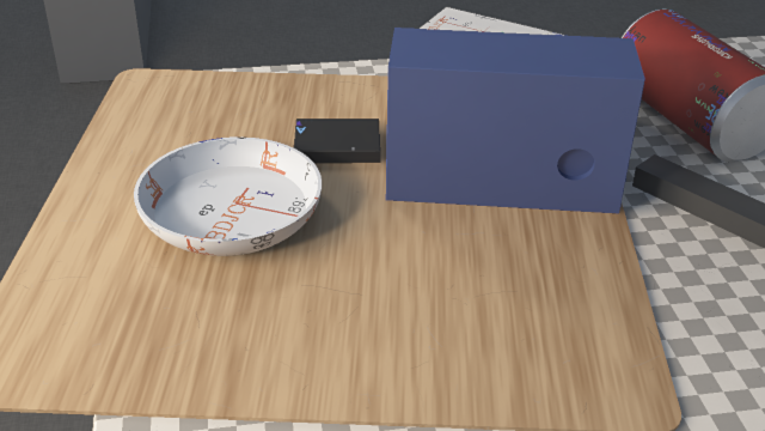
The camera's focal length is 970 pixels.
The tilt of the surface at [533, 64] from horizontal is 0°.
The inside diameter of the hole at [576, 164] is 2 cm.
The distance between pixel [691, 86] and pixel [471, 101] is 18 cm.
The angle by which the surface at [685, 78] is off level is 59°.
